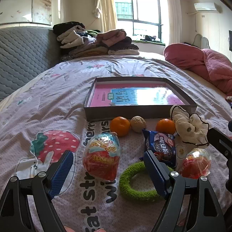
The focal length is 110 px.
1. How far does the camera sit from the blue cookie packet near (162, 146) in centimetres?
around 16.3 cm
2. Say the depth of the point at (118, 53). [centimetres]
around 113.4 cm
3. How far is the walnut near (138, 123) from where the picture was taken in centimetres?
around 20.4 cm
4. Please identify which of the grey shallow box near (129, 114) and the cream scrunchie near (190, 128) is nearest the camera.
the cream scrunchie
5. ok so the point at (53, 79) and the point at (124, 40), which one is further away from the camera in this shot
the point at (124, 40)
